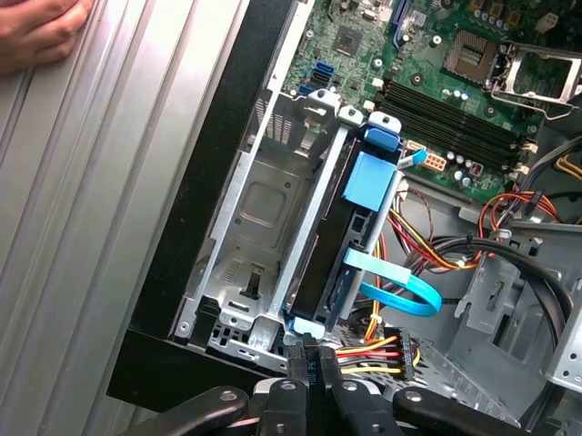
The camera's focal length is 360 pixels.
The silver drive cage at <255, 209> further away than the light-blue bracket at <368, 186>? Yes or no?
Yes.
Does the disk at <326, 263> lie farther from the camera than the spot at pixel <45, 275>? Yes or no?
No.
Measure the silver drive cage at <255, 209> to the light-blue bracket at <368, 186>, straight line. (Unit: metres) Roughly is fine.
About 0.17 meters.
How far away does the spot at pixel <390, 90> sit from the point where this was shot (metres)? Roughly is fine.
About 0.32 meters.
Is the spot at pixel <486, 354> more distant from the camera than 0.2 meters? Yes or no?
Yes.
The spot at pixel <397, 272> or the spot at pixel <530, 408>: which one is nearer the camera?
The spot at pixel <397, 272>.
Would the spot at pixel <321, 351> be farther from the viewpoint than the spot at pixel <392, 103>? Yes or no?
No.
